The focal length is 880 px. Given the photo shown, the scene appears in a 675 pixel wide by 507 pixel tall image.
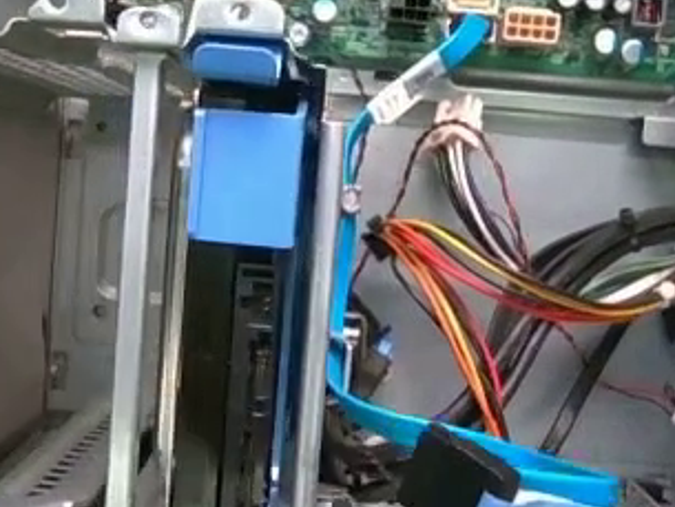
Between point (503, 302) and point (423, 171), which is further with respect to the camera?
point (423, 171)

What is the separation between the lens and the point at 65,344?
0.330m

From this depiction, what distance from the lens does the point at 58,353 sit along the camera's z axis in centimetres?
32.9

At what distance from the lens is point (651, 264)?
0.291 meters

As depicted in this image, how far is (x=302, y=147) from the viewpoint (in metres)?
0.173

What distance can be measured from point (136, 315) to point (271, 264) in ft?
0.097

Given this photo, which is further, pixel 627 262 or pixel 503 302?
pixel 627 262

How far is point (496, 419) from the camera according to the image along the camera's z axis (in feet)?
0.865

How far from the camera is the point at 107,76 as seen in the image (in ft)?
0.802

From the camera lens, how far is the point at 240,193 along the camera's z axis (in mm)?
173

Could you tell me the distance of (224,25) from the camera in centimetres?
16.8

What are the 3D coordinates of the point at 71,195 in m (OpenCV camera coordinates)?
(-0.100, -0.022, 0.325)

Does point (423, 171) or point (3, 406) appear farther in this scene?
point (423, 171)

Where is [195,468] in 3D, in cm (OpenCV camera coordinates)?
(-3.0, 4.5, 18.1)

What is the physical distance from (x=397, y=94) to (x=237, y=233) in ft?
0.344

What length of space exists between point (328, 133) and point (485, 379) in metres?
0.114

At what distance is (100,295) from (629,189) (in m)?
0.200
